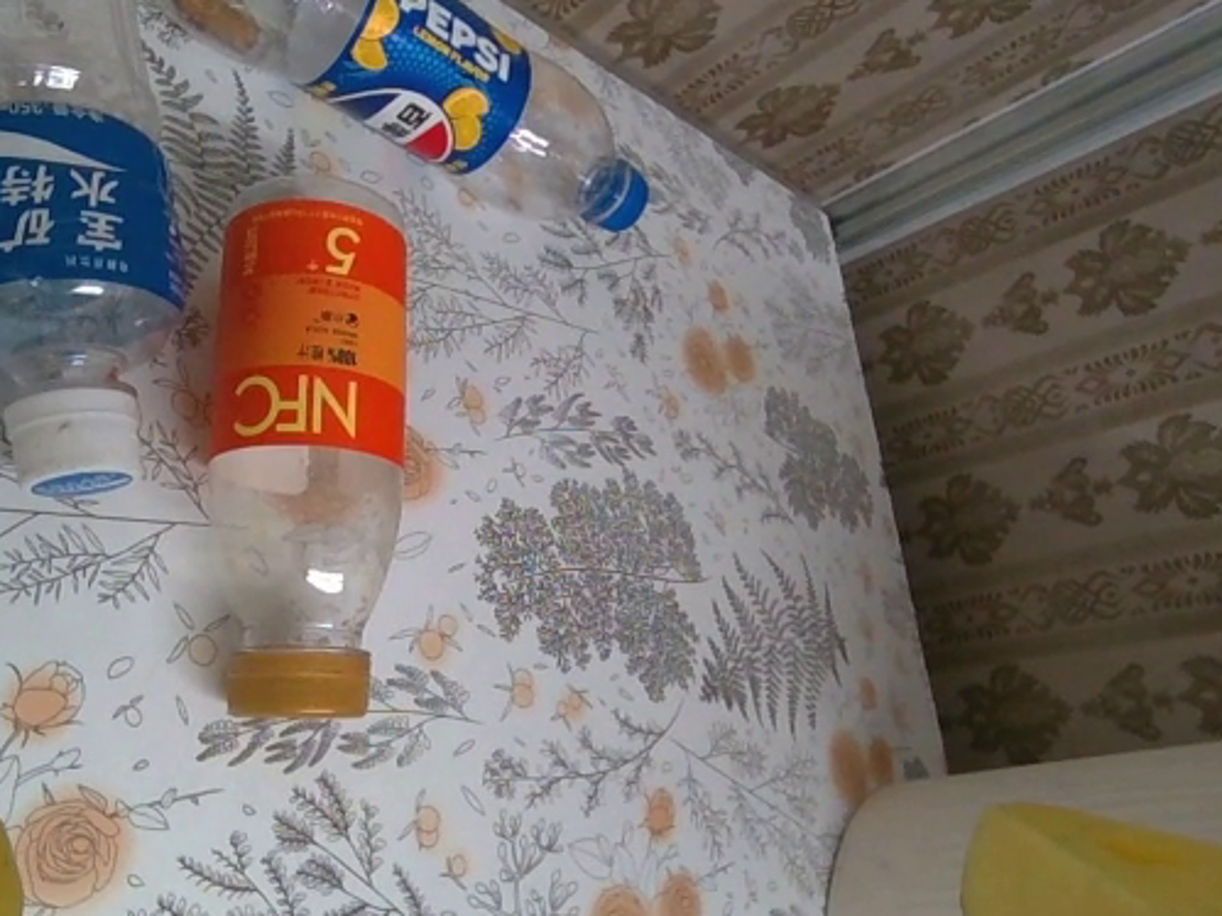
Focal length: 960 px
<question>check: width of the white cap at <74, 437> < 3.9 centimetres? True or false?</question>
<answer>true</answer>
<question>How wide is the gold cap at <275, 682> where the fingers would close on it in centimeters? Roughly is fine. Spell it out.</question>
<answer>two centimetres</answer>
<question>How far is the gold cap at <275, 682> from me, looking through this camera in centimeters? Roughly is fine. Spell it out.</question>
<answer>twenty-six centimetres</answer>
<question>How long is the gold cap at <275, 682> please in centimeters? Roughly is fine. Spell it out.</question>
<answer>four centimetres</answer>
<question>Checking: how far is the blue-labelled bottle at <25, 111> from the dark blue label at <427, 74> in centimeters? Roughly is fine. Spell it out.</question>
<answer>seventeen centimetres</answer>
<question>Say which is more distant from the camera: the dark blue label at <427, 74> or the white cap at <74, 437>.</question>
<answer>the dark blue label</answer>
